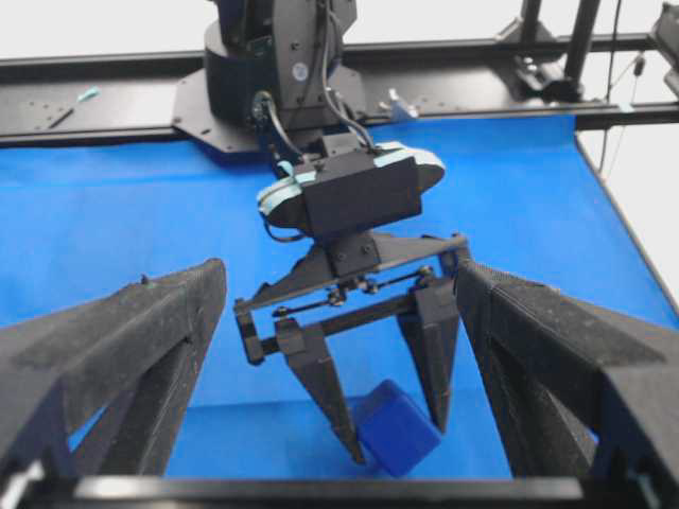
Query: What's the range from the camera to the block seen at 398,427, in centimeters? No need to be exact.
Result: 41 centimeters.
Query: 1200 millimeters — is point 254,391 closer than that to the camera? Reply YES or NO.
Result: YES.
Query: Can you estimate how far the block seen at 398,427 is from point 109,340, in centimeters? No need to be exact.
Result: 32 centimeters.
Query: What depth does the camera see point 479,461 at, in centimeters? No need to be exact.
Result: 44 centimeters.
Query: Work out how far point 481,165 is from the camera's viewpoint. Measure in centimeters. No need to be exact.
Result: 67 centimeters.
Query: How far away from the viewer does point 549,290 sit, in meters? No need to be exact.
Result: 0.13 meters.
